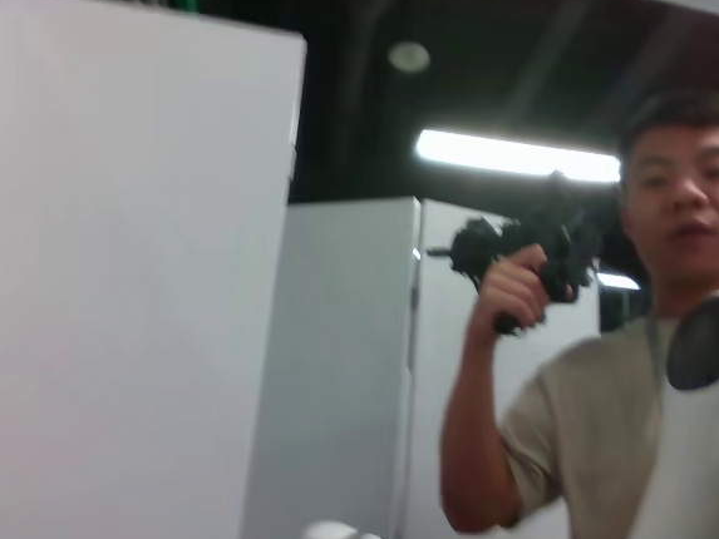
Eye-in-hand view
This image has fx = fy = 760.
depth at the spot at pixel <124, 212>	0.9 m
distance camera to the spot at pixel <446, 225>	1.5 m
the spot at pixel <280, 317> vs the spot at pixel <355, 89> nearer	the spot at pixel <280, 317>
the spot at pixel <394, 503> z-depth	1.3 m
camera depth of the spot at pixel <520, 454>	1.0 m
